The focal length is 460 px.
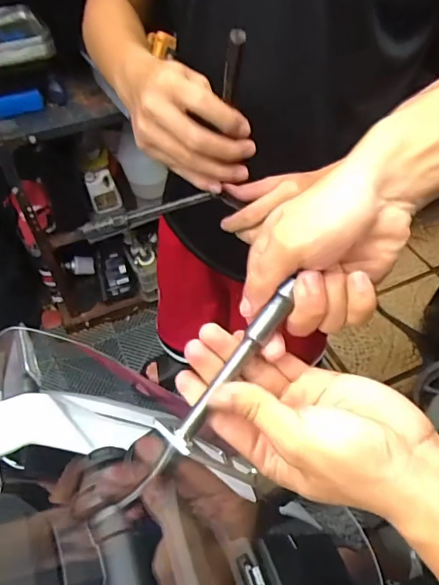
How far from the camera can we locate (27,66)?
107.1 cm

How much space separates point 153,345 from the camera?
1.69 metres

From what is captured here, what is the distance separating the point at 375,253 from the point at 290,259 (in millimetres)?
59

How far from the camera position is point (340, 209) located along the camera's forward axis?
0.891 ft

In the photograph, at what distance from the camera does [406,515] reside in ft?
0.80

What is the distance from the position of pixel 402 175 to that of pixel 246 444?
0.632 feet

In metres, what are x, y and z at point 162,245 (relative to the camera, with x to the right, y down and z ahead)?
(-0.122, -0.101, 0.988)

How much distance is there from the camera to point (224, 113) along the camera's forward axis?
1.166ft

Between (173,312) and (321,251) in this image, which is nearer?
(321,251)

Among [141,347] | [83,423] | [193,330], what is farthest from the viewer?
[141,347]

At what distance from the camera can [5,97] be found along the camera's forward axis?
1087mm

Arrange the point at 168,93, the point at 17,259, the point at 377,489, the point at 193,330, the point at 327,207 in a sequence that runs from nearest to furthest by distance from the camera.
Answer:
the point at 377,489 → the point at 327,207 → the point at 168,93 → the point at 193,330 → the point at 17,259

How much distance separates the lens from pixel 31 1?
1.32 metres

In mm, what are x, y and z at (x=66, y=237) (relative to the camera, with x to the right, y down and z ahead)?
(-464, -168, 1389)

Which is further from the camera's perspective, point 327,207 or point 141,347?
point 141,347

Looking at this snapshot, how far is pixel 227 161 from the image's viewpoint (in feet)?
1.28

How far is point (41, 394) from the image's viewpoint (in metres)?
0.40

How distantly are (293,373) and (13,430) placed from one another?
23.7 centimetres

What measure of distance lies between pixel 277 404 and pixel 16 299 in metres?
1.45

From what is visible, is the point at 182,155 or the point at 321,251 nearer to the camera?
the point at 321,251

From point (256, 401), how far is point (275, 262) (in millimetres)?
84

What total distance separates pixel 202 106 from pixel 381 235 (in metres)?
0.17

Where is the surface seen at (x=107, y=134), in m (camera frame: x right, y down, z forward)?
(-0.366, -0.514, 1.484)
